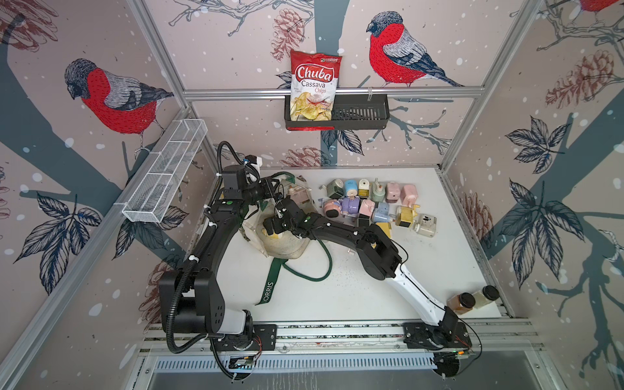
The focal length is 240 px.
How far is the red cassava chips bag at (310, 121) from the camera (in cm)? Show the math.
Physical size: about 15.8 cm
Edge pixels: (290, 121), (331, 121)
Size in pixels = 331 - 290 = 41 px
Distance from the camera = focal length * physical size / size in pixels = 240 * 15.8 / 41 = 92.5 cm
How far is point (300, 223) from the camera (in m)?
0.788
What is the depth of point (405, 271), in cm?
64.6
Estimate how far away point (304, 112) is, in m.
0.887
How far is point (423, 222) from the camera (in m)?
0.974
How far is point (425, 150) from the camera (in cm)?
121.3
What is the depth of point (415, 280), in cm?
65.2
